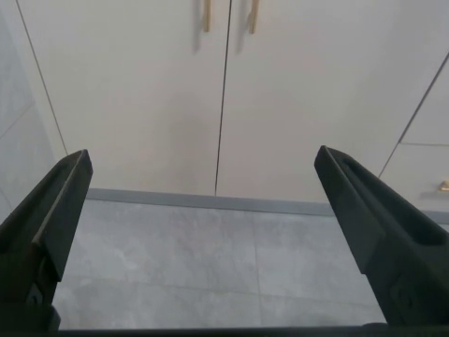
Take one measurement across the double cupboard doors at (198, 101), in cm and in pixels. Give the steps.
Actual size: about 79.8 cm
Opposite edges: (50, 101), (419, 101)
Size in the image = 419 - 50 = 369 px
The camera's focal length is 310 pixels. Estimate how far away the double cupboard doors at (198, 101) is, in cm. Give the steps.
Depth = focal length * actual size / size in the image = 310 * 79.8 / 369 = 67.0 cm
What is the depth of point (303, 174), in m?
0.80
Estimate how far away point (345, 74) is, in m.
0.61
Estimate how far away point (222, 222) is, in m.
0.95
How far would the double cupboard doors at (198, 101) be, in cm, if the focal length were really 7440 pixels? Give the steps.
Depth = focal length * actual size / size in the image = 7440 * 79.8 / 369 = 1609.0 cm
